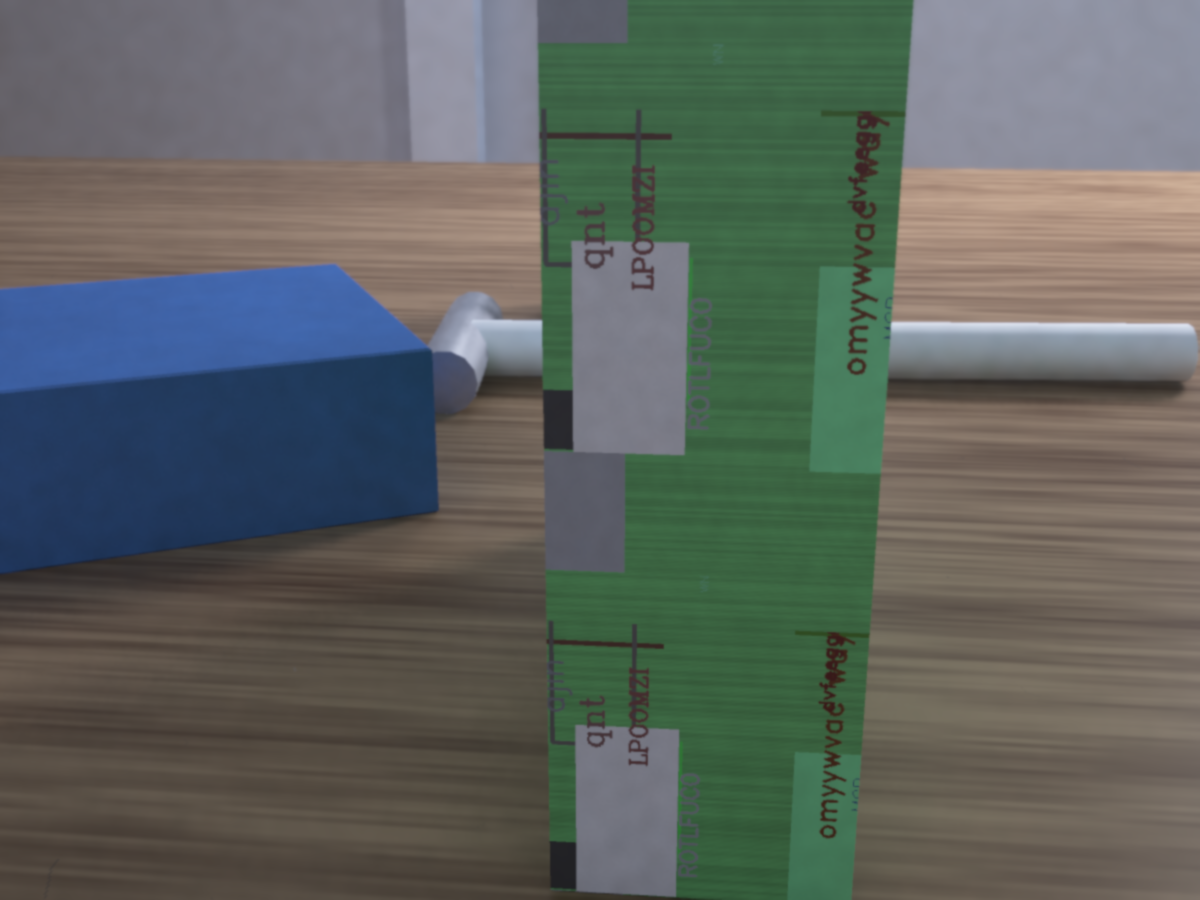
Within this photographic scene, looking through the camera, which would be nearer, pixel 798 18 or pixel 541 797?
pixel 798 18

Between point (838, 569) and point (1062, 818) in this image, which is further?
point (1062, 818)

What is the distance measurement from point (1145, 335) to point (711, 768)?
414 mm

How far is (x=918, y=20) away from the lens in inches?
113.10

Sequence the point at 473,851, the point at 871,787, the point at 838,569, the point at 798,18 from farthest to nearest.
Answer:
the point at 871,787, the point at 473,851, the point at 838,569, the point at 798,18

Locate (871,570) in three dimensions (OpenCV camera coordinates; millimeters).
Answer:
(48, 21, 242)

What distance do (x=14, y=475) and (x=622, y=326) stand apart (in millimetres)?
250

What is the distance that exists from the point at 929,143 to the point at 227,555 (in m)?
2.736

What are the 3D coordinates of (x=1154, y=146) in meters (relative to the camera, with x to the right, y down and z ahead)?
(1.150, -0.629, 2.863)

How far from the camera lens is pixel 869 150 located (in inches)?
8.63

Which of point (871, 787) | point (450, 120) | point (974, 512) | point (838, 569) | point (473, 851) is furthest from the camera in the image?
point (450, 120)

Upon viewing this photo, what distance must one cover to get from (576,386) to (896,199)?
0.061 metres

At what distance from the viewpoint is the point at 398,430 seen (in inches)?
17.63

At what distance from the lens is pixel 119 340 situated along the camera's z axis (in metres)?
0.453

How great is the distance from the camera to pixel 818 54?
0.215m

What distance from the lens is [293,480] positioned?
44.0 centimetres

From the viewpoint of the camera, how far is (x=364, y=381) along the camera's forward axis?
1.439 ft

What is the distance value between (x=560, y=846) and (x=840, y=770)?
0.056m

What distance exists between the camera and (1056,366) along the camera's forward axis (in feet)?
1.957

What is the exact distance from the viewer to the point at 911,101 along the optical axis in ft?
9.602

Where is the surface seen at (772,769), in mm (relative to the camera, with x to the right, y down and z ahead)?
(32, 59, 257)

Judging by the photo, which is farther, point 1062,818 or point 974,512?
point 974,512

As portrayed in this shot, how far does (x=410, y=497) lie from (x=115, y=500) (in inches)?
3.63
